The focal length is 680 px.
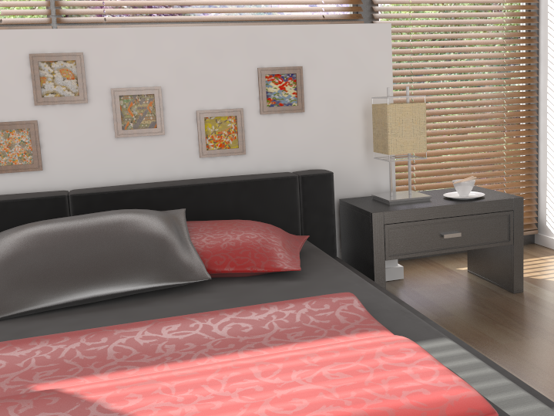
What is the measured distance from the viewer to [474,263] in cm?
324

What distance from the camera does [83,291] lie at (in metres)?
2.07

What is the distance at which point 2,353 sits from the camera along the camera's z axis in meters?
1.64

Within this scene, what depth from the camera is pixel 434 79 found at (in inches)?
136

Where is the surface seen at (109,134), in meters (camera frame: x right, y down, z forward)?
(-0.69, -0.30, 2.85)

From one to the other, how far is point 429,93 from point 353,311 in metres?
1.97

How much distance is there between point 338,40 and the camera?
3024mm

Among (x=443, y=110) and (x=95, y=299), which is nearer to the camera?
(x=95, y=299)

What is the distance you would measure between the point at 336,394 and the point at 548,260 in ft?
8.23

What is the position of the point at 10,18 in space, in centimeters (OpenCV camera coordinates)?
(-113, -80, 296)

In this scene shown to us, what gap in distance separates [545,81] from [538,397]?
245 centimetres

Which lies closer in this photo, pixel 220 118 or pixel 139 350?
pixel 139 350

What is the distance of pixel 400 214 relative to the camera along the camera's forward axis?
274 centimetres

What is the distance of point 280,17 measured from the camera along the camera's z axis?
3.23m

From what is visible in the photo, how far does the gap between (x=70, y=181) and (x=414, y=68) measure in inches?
70.4

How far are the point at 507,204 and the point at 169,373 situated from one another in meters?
1.90

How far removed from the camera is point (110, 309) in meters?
2.05

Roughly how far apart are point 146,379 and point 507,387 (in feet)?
2.40

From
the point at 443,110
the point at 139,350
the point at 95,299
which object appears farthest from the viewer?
the point at 443,110

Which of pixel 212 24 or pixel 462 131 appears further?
pixel 462 131

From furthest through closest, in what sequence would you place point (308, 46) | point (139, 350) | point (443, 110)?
1. point (443, 110)
2. point (308, 46)
3. point (139, 350)

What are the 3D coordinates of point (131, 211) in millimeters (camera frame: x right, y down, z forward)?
(-485, 10, 2323)

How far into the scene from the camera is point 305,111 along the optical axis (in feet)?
9.96
